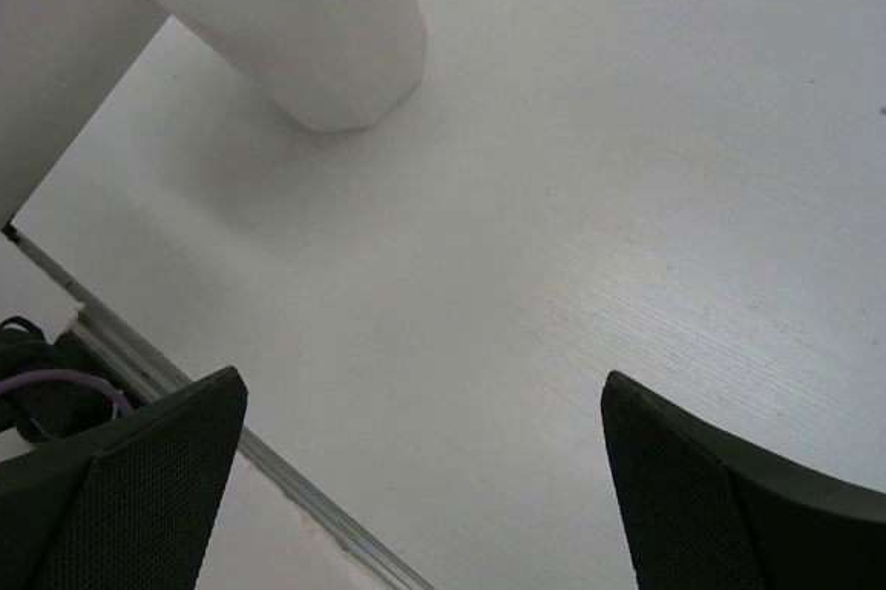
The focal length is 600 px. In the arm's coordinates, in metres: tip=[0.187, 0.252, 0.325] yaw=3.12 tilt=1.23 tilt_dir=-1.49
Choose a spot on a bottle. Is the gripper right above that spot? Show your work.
Bottle: at (315, 17)
Going straight down, the gripper lands at: (561, 474)
Error right in the picture ≈ -0.141 m
Error up in the picture ≈ 0.309 m
Picture right, in the arm's axes = (cos(yaw), sin(yaw)) = (cos(3.12), sin(3.12)) = (-1.000, 0.022)
Picture up, in the arm's axes = (-sin(yaw), cos(yaw)) = (-0.022, -1.000)
Move = error right · picture right + error up · picture up = -0.141 · (-1.000, 0.022) + 0.309 · (-0.022, -1.000) = (0.134, -0.312) m
New position = tip + move = (0.187, 0.252) + (0.134, -0.312) = (0.321, -0.060) m
Distance to move = √(0.134² + (-0.312)²) = 0.340 m
Lined up (within 0.02 m)? 0.340 ≥ 0.02, so no
